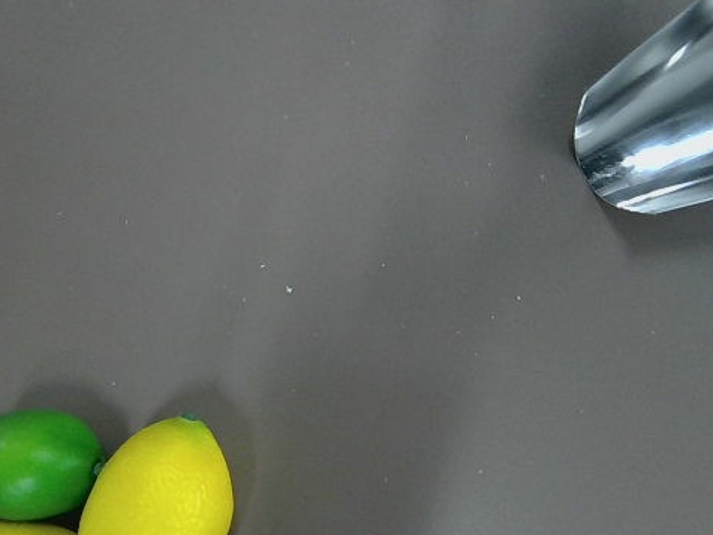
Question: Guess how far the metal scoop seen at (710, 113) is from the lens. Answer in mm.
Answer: 322 millimetres

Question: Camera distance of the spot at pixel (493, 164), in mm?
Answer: 355 millimetres

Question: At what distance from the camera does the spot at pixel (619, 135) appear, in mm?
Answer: 335 millimetres

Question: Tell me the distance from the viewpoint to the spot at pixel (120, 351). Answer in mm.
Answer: 379 millimetres

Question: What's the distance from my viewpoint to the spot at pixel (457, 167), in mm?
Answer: 358 millimetres

